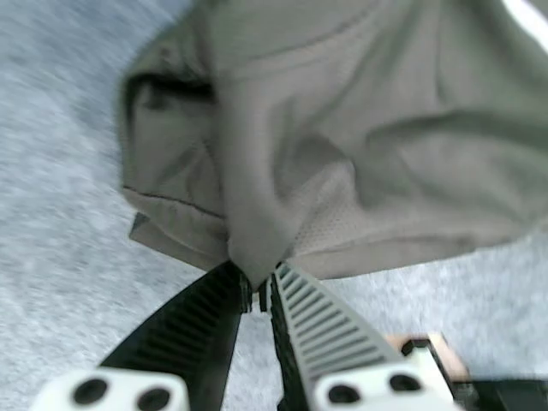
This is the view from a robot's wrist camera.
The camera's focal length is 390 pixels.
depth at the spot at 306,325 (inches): 3.7
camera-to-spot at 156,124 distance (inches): 6.3
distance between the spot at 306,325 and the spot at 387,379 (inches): 1.0
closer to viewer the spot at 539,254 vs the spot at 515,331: spot at 539,254
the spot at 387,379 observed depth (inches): 2.9
